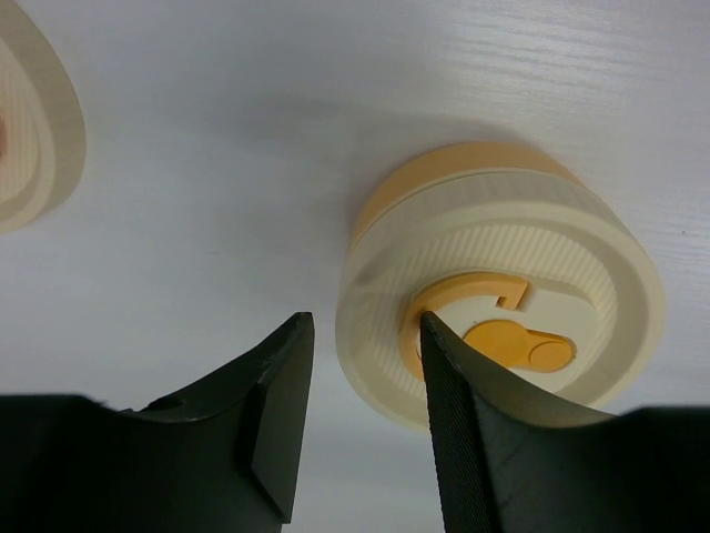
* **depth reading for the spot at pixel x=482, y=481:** 2.7in
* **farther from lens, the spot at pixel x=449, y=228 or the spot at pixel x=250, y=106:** the spot at pixel x=250, y=106
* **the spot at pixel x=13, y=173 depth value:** 7.3in
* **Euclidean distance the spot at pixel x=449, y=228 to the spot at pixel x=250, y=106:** 4.0in
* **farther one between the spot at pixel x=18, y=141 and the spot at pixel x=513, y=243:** the spot at pixel x=18, y=141
